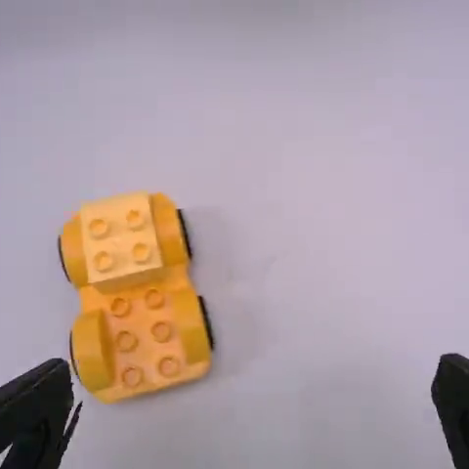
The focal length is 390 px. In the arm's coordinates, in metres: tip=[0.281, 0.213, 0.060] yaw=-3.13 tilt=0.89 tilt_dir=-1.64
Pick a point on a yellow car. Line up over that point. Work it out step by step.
Yellow car: at (139, 294)
Spot straight below the gripper: (236, 397)
Gap right in the image ≈ -0.046 m
Gap up in the image ≈ 0.044 m
Image right, in the arm's axes = (cos(yaw), sin(yaw)) = (cos(-3.13), sin(-3.13)) = (-1.000, -0.012)
Image up, in the arm's axes = (-sin(yaw), cos(yaw)) = (0.012, -1.000)
Move = gap right × image right + gap up × image up = -0.046 × (-1.000, -0.012) + 0.044 × (0.012, -1.000) = (0.047, -0.043) m
Target = tip + move = (0.281, 0.213) + (0.047, -0.043) = (0.328, 0.170) m
Length of the move = √(0.047² + (-0.043)²) = 0.064 m
Already lined up (within 0.02 m)? 0.064 ≥ 0.02, so no
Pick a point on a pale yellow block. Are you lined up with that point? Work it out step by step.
Pale yellow block: at (121, 235)
Spot straight below the gripper: (236, 397)
Gap right in the image ≈ -0.054 m
Gap up in the image ≈ 0.066 m
Image right, in the arm's axes = (cos(yaw), sin(yaw)) = (cos(-3.13), sin(-3.13)) = (-1.000, -0.012)
Image up, in the arm's axes = (-sin(yaw), cos(yaw)) = (0.012, -1.000)
Move = gap right × image right + gap up × image up = -0.054 × (-1.000, -0.012) + 0.066 × (0.012, -1.000) = (0.055, -0.065) m
Target = tip + move = (0.281, 0.213) + (0.055, -0.065) = (0.336, 0.148) m
Length of the move = √(0.055² + (-0.065)²) = 0.085 m
Lined up (within 0.02 m)? 0.085 ≥ 0.02, so no
